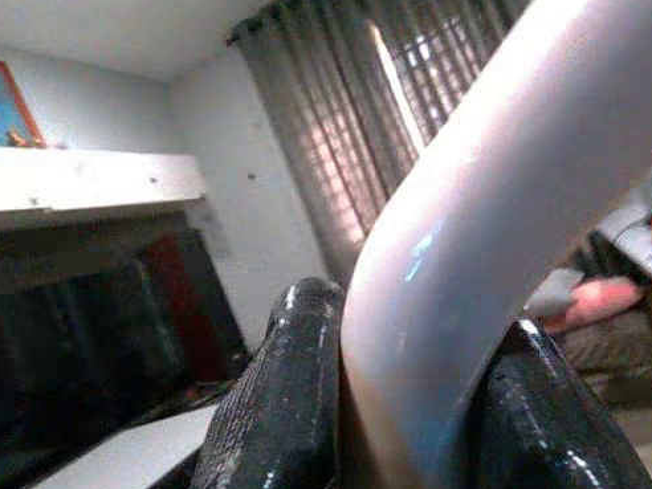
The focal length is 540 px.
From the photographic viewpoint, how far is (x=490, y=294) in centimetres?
6.2

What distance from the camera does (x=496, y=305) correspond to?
2.47 inches

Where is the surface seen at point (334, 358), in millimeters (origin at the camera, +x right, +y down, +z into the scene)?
(1, 15, 69)

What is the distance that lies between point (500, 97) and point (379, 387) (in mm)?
38

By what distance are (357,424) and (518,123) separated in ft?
0.138

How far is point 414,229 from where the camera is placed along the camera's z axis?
0.065m

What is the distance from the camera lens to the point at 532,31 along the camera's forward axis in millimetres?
63

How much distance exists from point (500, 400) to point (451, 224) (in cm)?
2.2

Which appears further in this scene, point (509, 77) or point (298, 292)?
point (298, 292)

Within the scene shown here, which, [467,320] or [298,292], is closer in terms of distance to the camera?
[467,320]

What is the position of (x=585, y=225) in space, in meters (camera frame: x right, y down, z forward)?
(0.031, -0.002, 0.063)

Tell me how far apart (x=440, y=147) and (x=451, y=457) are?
39 mm

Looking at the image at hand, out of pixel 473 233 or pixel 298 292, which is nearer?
pixel 473 233

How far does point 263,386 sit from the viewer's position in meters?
0.062

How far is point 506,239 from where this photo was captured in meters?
0.061

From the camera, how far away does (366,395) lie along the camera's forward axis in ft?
0.221

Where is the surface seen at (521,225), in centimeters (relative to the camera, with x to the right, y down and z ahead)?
(2.2, -0.2, 6.1)

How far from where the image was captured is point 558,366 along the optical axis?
0.067 metres

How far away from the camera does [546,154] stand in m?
0.060

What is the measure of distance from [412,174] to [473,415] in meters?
0.032
